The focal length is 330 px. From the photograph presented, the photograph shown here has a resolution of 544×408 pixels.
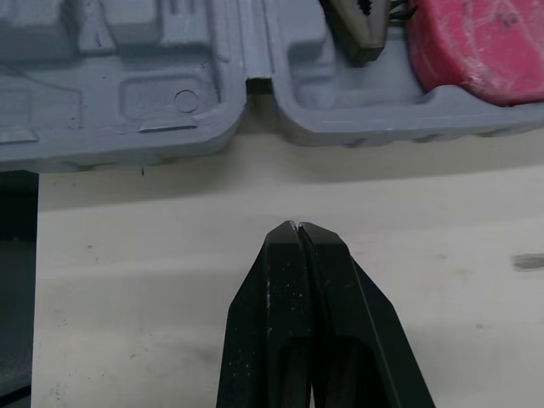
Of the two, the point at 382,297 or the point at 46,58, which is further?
the point at 46,58

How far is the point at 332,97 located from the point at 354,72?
0.045 feet

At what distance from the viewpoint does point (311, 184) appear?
0.113 meters

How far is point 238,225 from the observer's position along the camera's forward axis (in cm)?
11.0

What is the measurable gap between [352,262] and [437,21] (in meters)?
0.086

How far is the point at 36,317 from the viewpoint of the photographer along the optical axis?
0.101 m

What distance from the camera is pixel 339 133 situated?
10.0 centimetres

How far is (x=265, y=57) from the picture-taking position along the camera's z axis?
4.03 inches

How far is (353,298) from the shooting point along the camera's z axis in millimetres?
64

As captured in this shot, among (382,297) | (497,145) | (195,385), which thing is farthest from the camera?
(497,145)

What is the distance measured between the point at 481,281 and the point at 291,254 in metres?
0.079

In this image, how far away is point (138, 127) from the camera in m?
0.095

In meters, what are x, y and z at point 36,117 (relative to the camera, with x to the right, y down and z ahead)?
(-0.079, -0.029, 0.109)

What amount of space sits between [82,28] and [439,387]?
0.168m

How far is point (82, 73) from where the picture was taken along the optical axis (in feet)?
0.364

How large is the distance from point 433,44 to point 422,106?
0.023 meters

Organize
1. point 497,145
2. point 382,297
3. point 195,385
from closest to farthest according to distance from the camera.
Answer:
point 382,297
point 195,385
point 497,145

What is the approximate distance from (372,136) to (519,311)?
0.078 metres

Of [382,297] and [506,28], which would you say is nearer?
[382,297]

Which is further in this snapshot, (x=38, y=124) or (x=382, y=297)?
(x=38, y=124)

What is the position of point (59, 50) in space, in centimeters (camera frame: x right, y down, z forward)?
(-7.1, -5.1, 10.8)

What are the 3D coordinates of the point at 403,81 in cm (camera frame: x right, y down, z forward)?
(4.6, -4.5, 11.9)

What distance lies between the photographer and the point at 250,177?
0.367 feet
